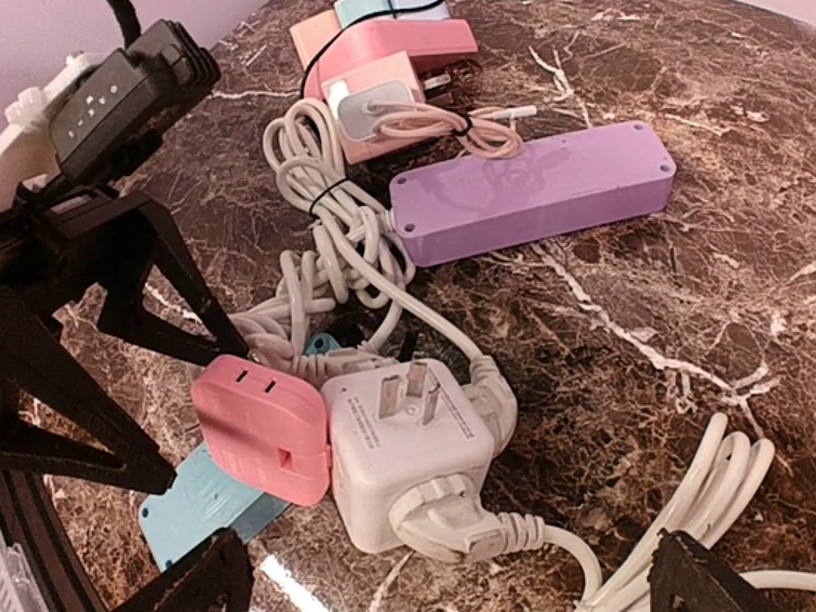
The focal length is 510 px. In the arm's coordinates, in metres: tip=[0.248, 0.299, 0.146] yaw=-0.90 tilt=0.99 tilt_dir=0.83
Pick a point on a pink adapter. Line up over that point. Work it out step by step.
Pink adapter: pixel (262, 417)
Where the gripper would land: (525, 569)
Gap right in the image ≈ -0.083 m
Gap up in the image ≈ 0.052 m
Image right, in the arm's axes = (cos(yaw), sin(yaw)) = (cos(-0.90), sin(-0.90)) = (0.622, -0.783)
Image up, in the arm's axes = (-sin(yaw), cos(yaw)) = (0.783, 0.622)
Move = gap right * image right + gap up * image up = -0.083 * (0.622, -0.783) + 0.052 * (0.783, 0.622) = (-0.011, 0.097) m
New position = tip + move = (0.248, 0.299) + (-0.011, 0.097) = (0.237, 0.396) m
Length of the move = sqrt((-0.011)^2 + 0.097^2) = 0.098 m
Lined up before moving (within 0.02 m)? 0.098 >= 0.02, so no
